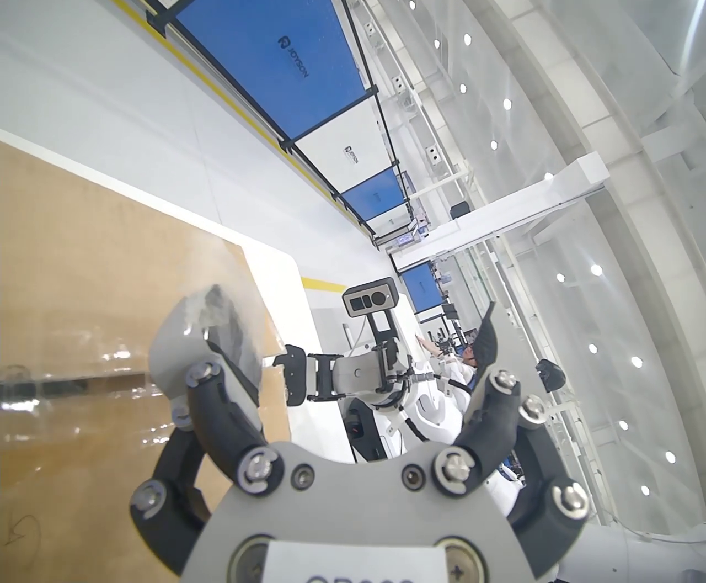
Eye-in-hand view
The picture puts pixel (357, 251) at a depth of 4.2 meters.
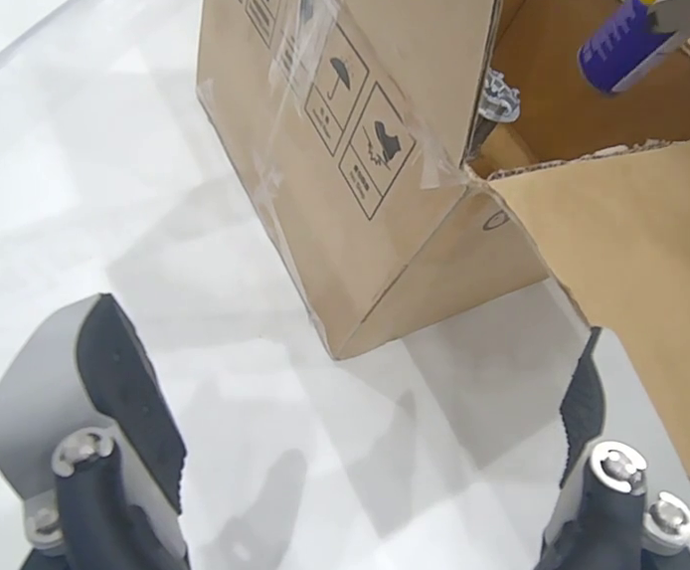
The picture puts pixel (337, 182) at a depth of 0.2 meters.
